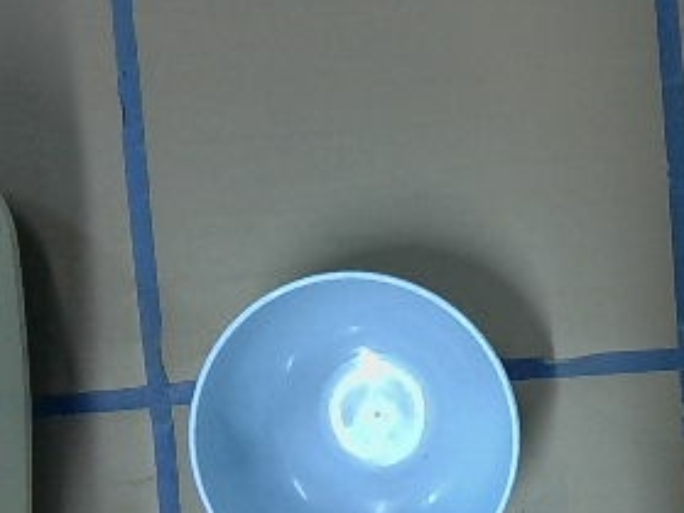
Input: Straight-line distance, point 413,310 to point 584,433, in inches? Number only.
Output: 3.8
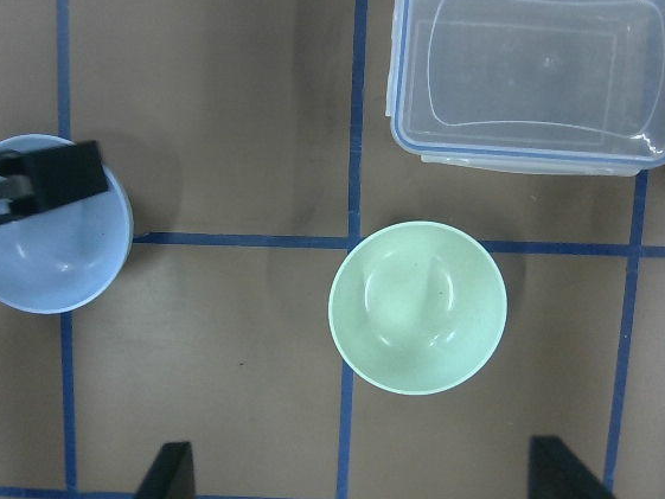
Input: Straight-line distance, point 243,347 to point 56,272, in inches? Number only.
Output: 6.7
